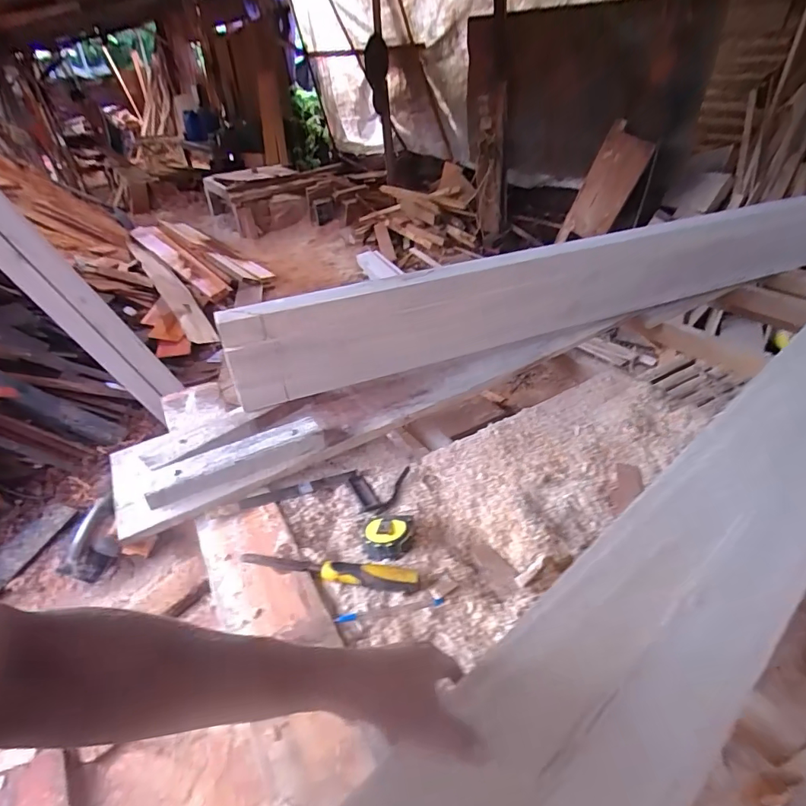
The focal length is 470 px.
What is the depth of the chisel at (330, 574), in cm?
63.0
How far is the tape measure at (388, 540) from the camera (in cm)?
67.4
